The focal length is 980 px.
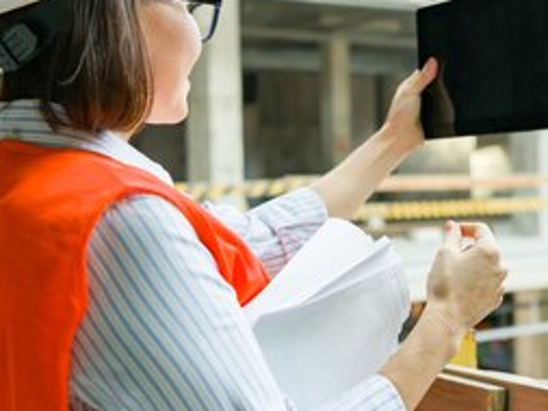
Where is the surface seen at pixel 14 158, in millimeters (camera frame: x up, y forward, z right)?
(58, 1292, -328)

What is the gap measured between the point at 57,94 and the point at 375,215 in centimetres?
1045

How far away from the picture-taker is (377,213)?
449 inches

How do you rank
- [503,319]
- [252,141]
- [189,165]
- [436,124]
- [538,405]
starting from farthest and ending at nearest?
[252,141]
[503,319]
[189,165]
[436,124]
[538,405]

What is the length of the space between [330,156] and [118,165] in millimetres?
14769

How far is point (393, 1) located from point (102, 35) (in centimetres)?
1004

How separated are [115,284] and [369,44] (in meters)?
16.5

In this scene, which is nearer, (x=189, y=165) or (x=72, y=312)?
(x=72, y=312)

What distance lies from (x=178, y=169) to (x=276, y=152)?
239 inches

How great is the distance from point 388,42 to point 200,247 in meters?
16.0

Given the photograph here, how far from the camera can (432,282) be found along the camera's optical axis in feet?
3.96

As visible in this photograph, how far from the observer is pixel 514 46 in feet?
4.57

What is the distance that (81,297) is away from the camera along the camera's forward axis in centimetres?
110

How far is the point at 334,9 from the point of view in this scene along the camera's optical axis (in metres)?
13.5

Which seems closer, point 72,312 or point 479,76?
point 72,312

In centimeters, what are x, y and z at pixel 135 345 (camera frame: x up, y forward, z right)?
(-15, 109, -15)

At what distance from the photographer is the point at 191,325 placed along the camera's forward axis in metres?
1.06

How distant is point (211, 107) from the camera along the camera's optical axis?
985cm

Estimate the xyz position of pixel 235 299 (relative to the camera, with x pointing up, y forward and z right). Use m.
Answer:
(-0.11, 1.10, -0.04)

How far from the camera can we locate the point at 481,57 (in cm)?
147

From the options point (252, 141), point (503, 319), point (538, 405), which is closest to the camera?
point (538, 405)

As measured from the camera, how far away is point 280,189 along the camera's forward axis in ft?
32.2

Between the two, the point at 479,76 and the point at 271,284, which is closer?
the point at 271,284
